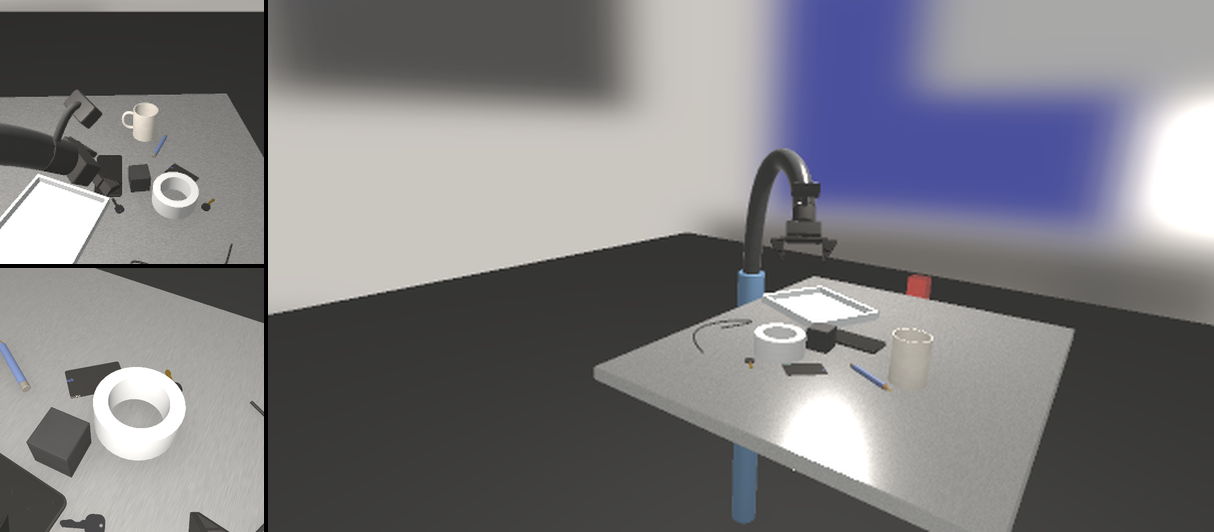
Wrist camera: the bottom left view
Looking at the image, does the block sit to the right of the end effector? Answer in JSON.
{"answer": false}
Work out how far the key at (x=87, y=523) is from the camera's viewpoint. Report lengths in cm. Answer in JSON.
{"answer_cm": 30.4}
In the approach direction, what's the distance between the fingertips and the marker? Report lengths in cm. Answer in JSON.
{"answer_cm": 29.6}
Need the vertical delta between the gripper's pointing axis and the roll of tape in end-effector coordinates. Report lengths in cm. Answer in JSON. Count down as positive.
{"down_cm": -2.6}
how far forward along the tool axis is the block relative to the finger tips
Report lengths in cm. Answer in JSON.
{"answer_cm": 16.2}
Please report the up or down distance, in the wrist camera image, between the gripper's pointing line and the key at (x=87, y=523). Report lengths in cm. Answer in JSON. Count down as positive.
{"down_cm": 10.0}
With depth held fixed, what translation aligns the gripper with the card? Report lengths in cm. Answer in JSON. Use signs: + is right and down.
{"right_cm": -1.8, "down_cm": -3.8}
